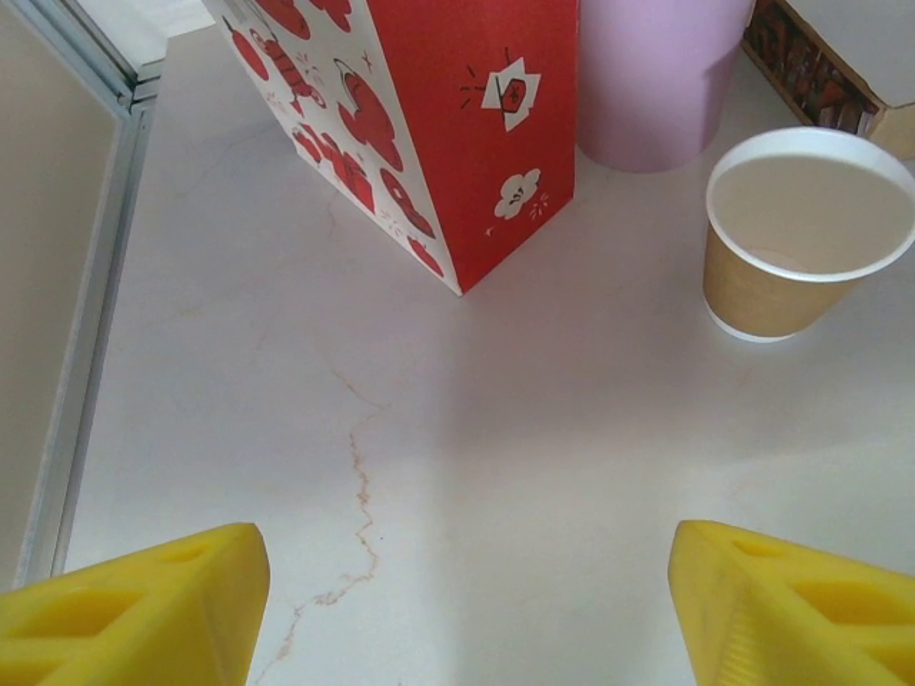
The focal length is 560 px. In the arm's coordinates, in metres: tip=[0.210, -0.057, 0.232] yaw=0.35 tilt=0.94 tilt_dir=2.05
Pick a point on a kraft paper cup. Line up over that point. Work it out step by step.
Kraft paper cup: at (811, 207)
Going straight down, the gripper lands at: (544, 604)
Error right in the image ≈ 0.156 m
Error up in the image ≈ 0.183 m
Image right, in the arm's axes = (cos(yaw), sin(yaw)) = (cos(0.35), sin(0.35)) = (0.939, 0.343)
Image up, in the arm's axes = (-sin(yaw), cos(yaw)) = (-0.343, 0.939)
Move = error right × image right + error up × image up = 0.156 × (0.939, 0.343) + 0.183 × (-0.343, 0.939) = (0.084, 0.225) m
Goal = tip + move = (0.210, -0.057) + (0.084, 0.225) = (0.294, 0.168) m
Distance to move = √(0.084² + 0.225²) = 0.240 m
Lined up before moving (within 0.02 m)? 0.240 ≥ 0.02, so no
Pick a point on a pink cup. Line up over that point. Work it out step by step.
Pink cup: at (655, 67)
Going straight down, the gripper lands at: (544, 604)
Error right in the image ≈ 0.089 m
Error up in the image ≈ 0.273 m
Image right, in the arm's axes = (cos(yaw), sin(yaw)) = (cos(0.35), sin(0.35)) = (0.939, 0.343)
Image up, in the arm's axes = (-sin(yaw), cos(yaw)) = (-0.343, 0.939)
Move = error right × image right + error up × image up = 0.089 × (0.939, 0.343) + 0.273 × (-0.343, 0.939) = (-0.010, 0.287) m
Goal = tip + move = (0.210, -0.057) + (-0.010, 0.287) = (0.200, 0.230) m
Distance to move = √((-0.010)² + 0.287²) = 0.287 m
Lined up before moving (within 0.02 m)? 0.287 ≥ 0.02, so no
